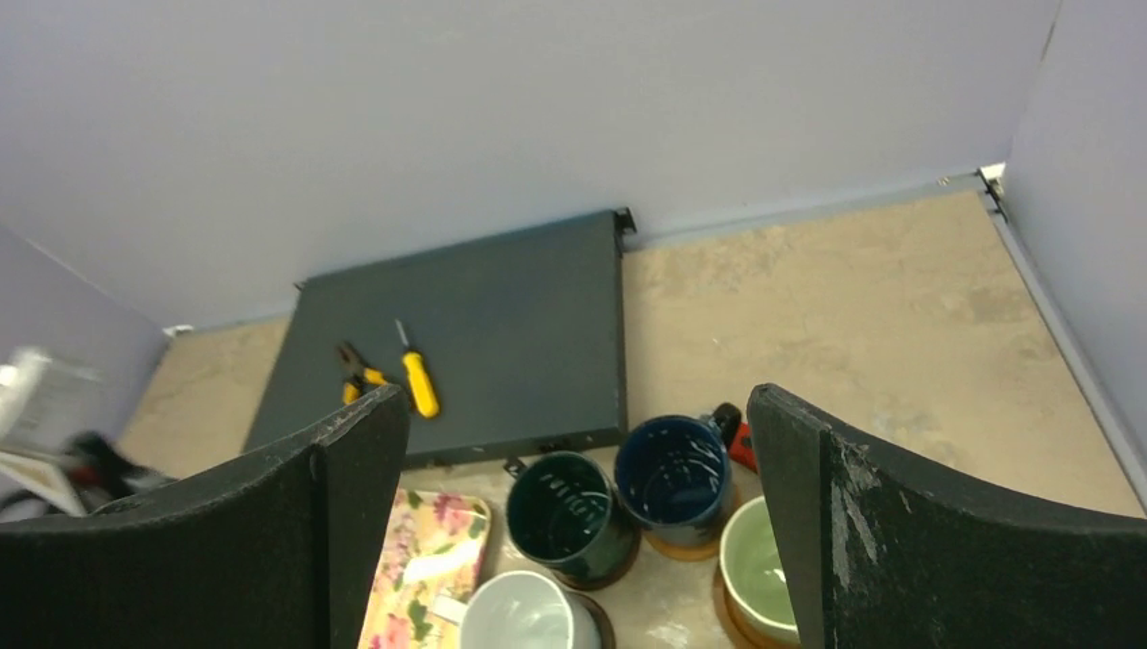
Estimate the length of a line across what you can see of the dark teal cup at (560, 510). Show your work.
Physical span: about 11.9 cm
Endpoints: (534, 464), (603, 586)
Span in pixels = sqrt((603 - 534)^2 + (586 - 464)^2) = 140 px
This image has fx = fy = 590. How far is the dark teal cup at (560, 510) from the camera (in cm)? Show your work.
Distance from the camera = focal length * physical span / span in pixels = 590 * 11.9 / 140 = 50.1 cm
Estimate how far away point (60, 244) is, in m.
0.79
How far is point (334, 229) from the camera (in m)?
0.74
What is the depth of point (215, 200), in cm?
71.8
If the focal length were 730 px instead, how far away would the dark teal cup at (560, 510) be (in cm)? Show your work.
Distance from the camera = focal length * physical span / span in pixels = 730 * 11.9 / 140 = 62.0 cm
